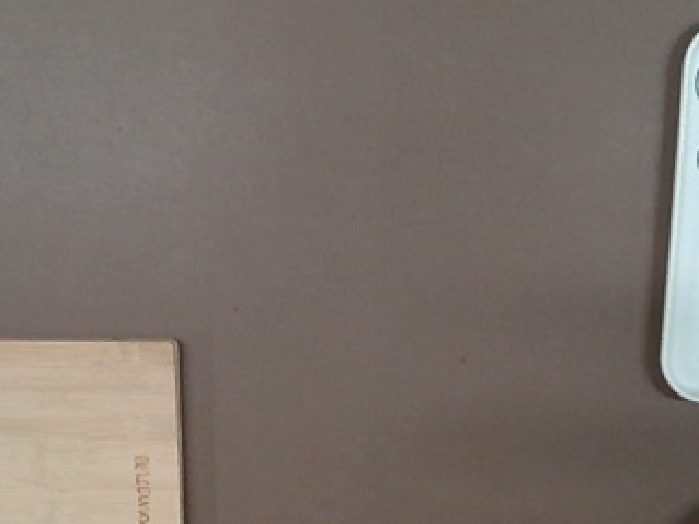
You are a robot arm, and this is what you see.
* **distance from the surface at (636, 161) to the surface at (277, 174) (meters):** 0.249
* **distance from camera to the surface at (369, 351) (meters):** 0.609
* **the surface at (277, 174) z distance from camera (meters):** 0.601
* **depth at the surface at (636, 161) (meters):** 0.600
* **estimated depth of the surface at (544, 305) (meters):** 0.607
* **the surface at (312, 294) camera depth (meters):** 0.607
